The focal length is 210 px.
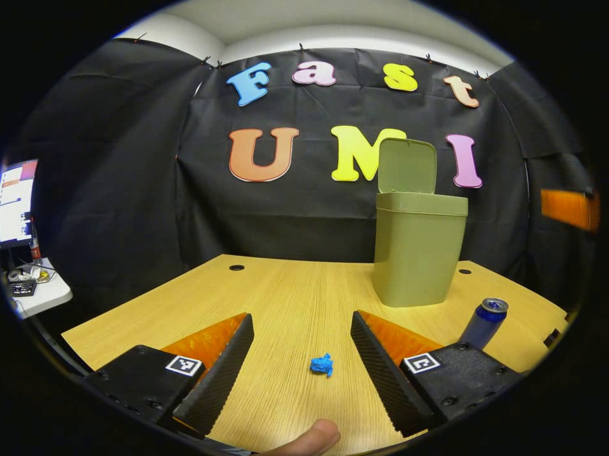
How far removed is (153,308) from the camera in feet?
1.057

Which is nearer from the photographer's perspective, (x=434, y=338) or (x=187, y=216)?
(x=434, y=338)

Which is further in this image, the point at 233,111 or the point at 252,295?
the point at 233,111

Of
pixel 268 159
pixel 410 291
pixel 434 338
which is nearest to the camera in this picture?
pixel 434 338

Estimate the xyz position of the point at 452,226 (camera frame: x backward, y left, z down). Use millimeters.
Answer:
(-346, -312, -6)

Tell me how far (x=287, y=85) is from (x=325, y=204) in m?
0.735

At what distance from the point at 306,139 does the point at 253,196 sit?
0.354m

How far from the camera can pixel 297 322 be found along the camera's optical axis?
0.349 meters

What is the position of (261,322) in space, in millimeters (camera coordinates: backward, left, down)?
(-342, 83, 203)

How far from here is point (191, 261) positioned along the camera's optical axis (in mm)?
831

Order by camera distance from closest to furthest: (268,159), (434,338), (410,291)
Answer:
(434,338), (410,291), (268,159)

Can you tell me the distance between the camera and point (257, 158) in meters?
0.789

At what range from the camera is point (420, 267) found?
37.2cm

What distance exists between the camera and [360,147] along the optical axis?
77.6cm

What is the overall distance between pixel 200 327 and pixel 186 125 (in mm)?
1024

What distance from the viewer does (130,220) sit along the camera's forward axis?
1.891ft

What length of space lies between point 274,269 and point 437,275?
1.572 feet

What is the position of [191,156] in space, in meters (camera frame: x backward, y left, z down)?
(-0.786, 0.525, -0.385)

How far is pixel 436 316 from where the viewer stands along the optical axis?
32.8 cm

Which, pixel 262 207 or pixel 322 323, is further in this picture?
pixel 262 207

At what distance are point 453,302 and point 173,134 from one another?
1273 millimetres

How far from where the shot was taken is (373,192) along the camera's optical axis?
0.775 metres

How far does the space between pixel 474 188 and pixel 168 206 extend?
1360 mm
